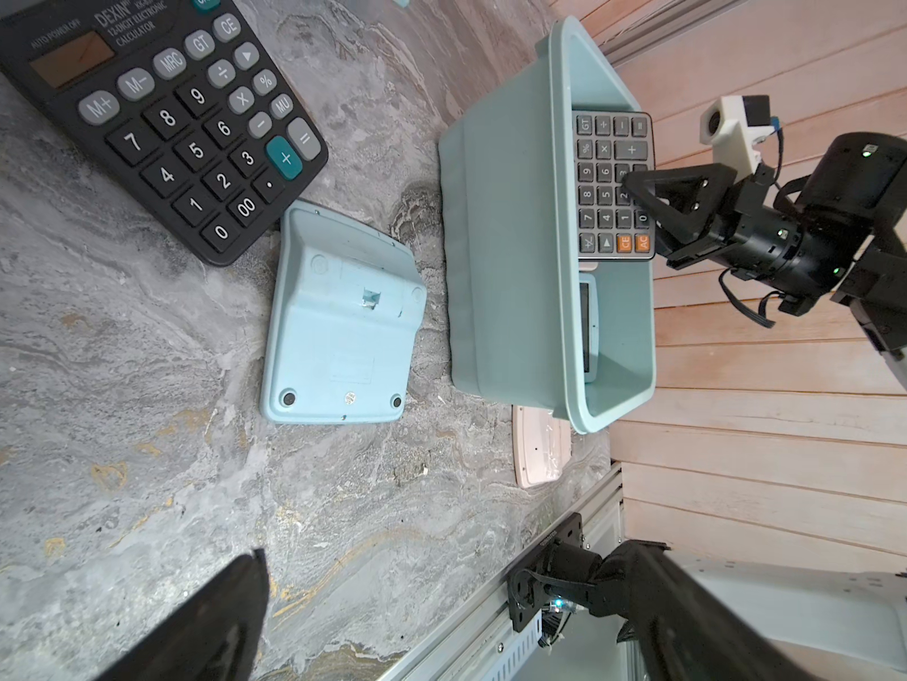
Measured sideways from the fingers, the position of the pale teal storage box at (508,147) is 5 cm right.
Measured sideways from the fingers, the position of the black calculator at (156,79) is 15 cm left.
The camera depth at the black calculator at (156,79) is 19 cm.
Viewed through the wrist-mounted camera, the black calculator at (156,79) is displaced vertically from the gripper's boresight by 11 cm up.
